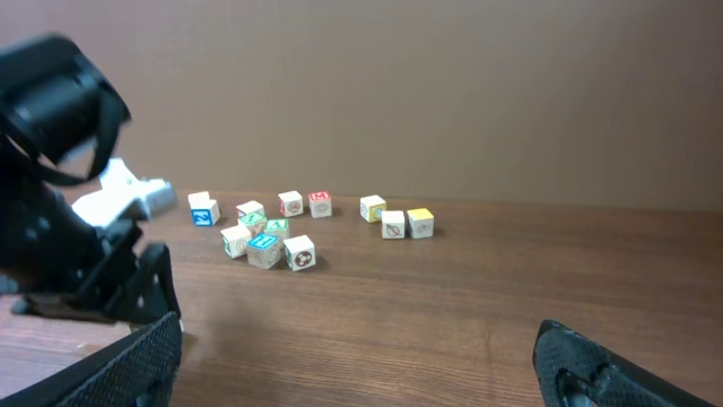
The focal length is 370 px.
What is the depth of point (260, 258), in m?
0.447
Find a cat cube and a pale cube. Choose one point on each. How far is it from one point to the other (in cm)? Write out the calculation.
Cat cube: at (264, 244), depth ≈ 44.7 cm
Pale cube: at (234, 235), depth ≈ 46.8 cm
Difference in the image plane ≈ 4.5 cm
Depth difference = 46.8 − 44.7 = 2.1 cm
Total distance = √(difference in the image plane² + depth difference²) = √(4.5² + 2.1²) = 5.0 cm
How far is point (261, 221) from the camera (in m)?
0.508
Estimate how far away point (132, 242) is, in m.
0.273
